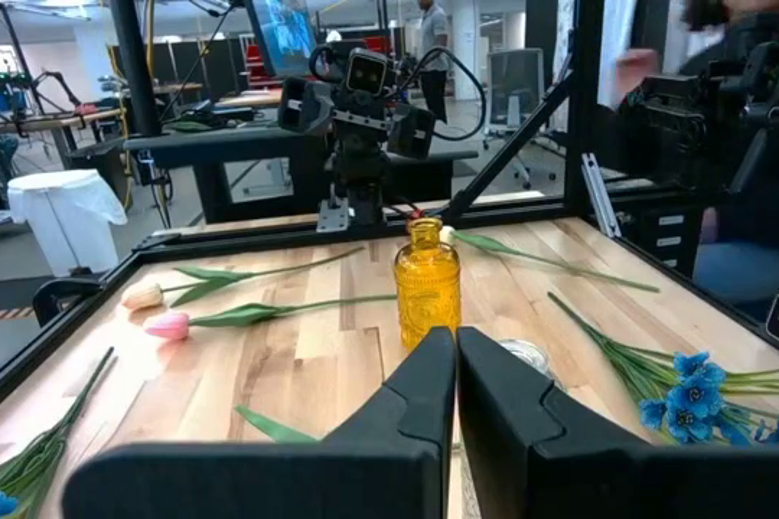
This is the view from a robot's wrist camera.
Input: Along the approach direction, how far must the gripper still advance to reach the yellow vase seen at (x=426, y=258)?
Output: approximately 31.3 centimetres
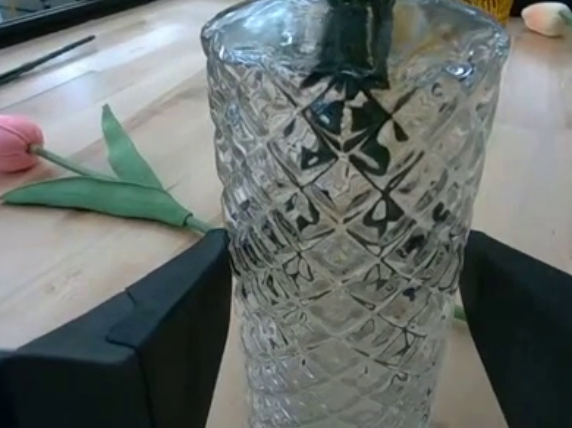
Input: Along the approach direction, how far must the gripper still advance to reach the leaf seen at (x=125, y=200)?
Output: approximately 11.1 centimetres
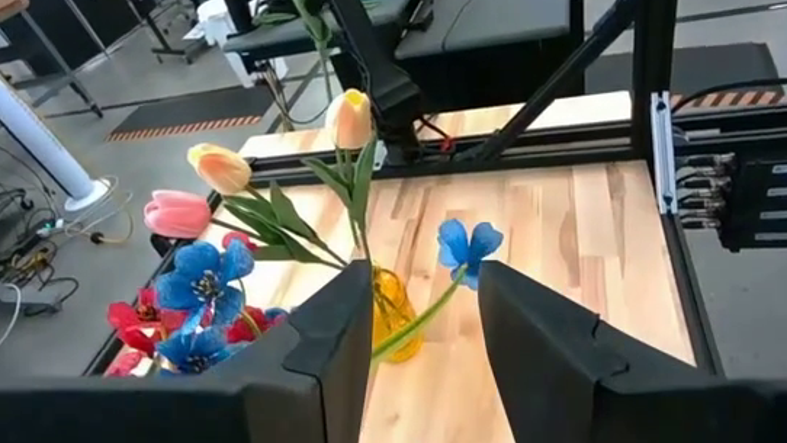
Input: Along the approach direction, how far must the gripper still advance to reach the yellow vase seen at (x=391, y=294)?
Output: approximately 33.2 centimetres
